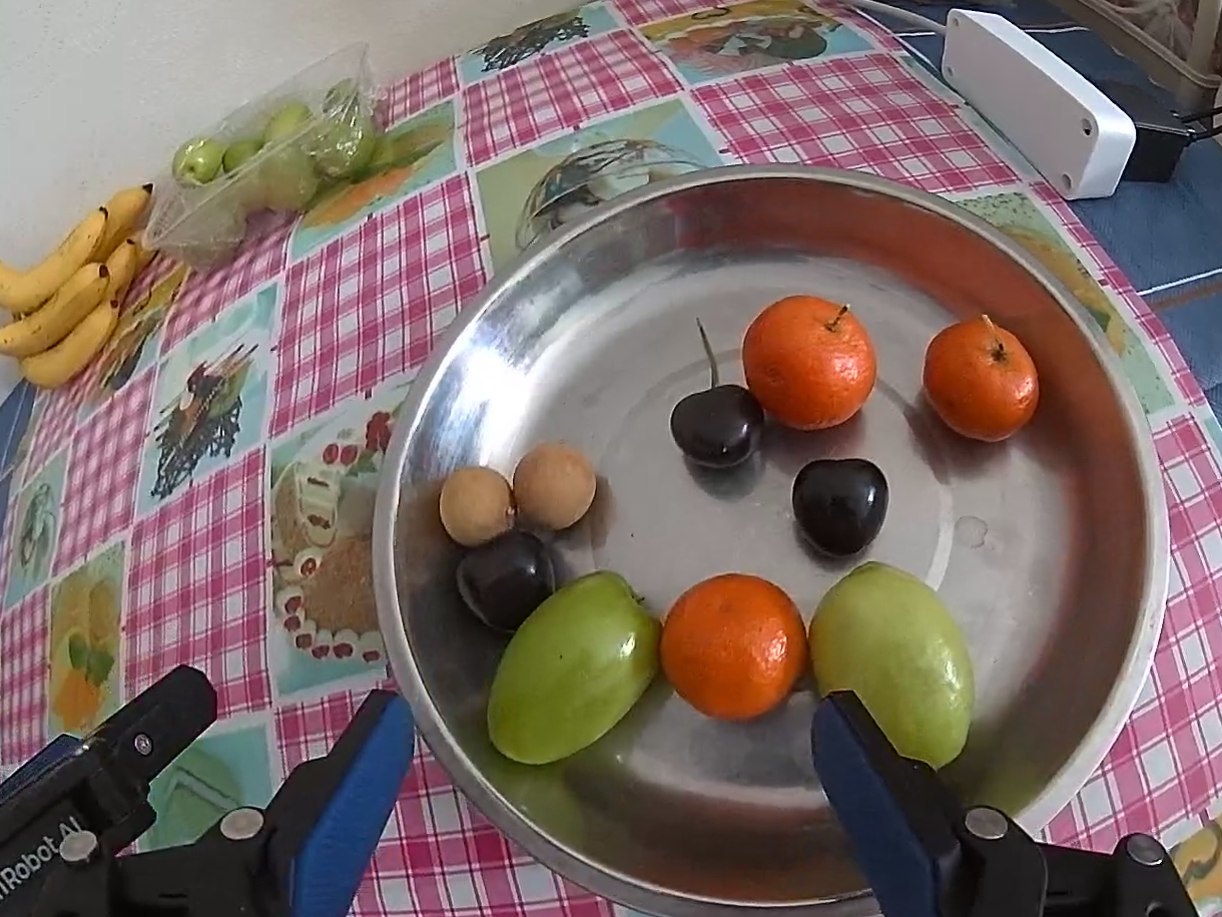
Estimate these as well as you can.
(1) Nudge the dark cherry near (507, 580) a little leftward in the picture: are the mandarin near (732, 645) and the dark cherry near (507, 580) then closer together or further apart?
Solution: further apart
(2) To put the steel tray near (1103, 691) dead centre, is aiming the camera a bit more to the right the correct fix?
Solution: yes
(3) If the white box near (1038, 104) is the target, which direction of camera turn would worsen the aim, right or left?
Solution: left
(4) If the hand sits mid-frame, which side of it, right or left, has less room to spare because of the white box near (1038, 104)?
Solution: right
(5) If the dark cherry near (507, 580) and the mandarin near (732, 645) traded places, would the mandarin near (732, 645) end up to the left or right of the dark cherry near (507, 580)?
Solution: left
